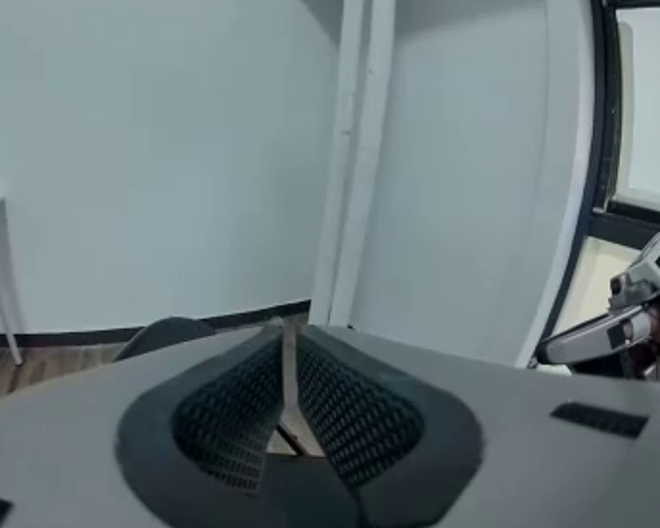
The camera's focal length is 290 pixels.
From where the camera is, is pixel <534, 269> the more distant one compared to pixel <353, 308>?
A) Yes
B) No
B

distance pixel <353, 308> and pixel <286, 43>
A) 35.0 in
B) 55.9 in
B

So how far away from us is pixel <146, 306> in this picture?
A) 32.0 in
B) 51.0 in
B

In three-dimensional space, how far apart are pixel <534, 269> and pixel <141, 48>?
A) 65.2 in
B) 110.2 in
A

Next, the distance between pixel <476, 91> and pixel <104, 187>.
A) 24.4 in
B) 59.4 in
C) 38.1 in
D) 15.7 in
B

Where along the depth axis is pixel <104, 187>, counting from the camera?
A) 22.7 in
B) 38.0 in
B

